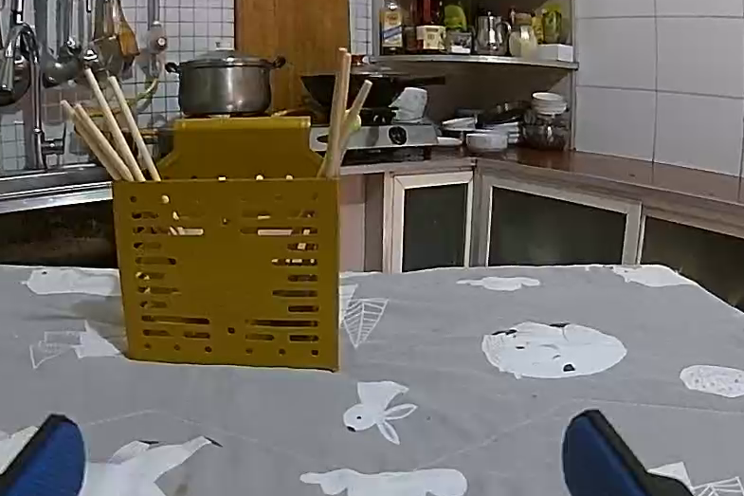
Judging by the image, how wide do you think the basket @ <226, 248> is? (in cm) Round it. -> 15 centimeters
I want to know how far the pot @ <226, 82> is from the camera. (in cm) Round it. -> 142 centimeters
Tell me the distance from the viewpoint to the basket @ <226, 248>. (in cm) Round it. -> 38 centimeters
